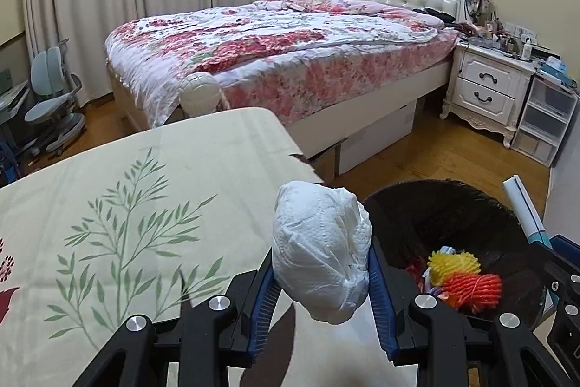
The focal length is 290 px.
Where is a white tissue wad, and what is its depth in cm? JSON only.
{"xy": [321, 226], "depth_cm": 9.5}
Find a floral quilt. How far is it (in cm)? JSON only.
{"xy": [293, 58], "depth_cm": 75.4}
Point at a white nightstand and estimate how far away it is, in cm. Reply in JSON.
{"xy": [489, 85], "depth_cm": 147.8}
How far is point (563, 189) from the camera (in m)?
0.924
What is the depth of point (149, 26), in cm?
142.6
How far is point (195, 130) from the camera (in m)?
0.365
